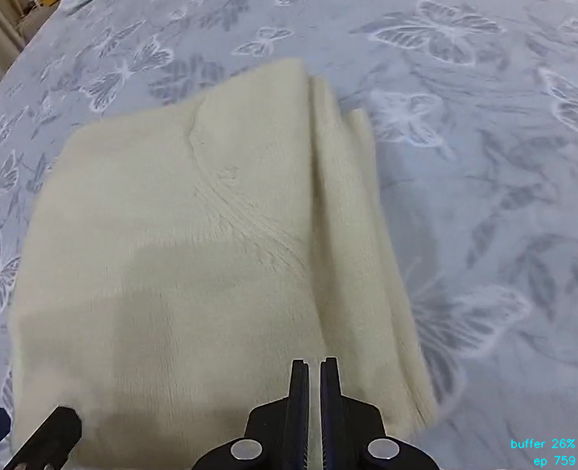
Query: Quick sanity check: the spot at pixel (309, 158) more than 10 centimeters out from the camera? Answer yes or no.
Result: yes
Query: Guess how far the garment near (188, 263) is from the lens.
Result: 18.2 centimeters
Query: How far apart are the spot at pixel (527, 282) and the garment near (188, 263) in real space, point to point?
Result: 18.8 centimeters
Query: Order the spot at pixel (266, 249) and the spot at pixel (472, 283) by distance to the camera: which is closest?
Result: the spot at pixel (266, 249)
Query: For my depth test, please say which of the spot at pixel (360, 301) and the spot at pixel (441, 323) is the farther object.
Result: the spot at pixel (441, 323)
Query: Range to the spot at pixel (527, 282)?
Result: 19.8 centimeters
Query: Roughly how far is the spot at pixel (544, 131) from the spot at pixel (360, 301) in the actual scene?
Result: 21.1 centimeters
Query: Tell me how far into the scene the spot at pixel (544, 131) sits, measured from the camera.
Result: 24.8 centimeters
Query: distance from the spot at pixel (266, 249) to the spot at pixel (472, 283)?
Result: 12.2 centimeters
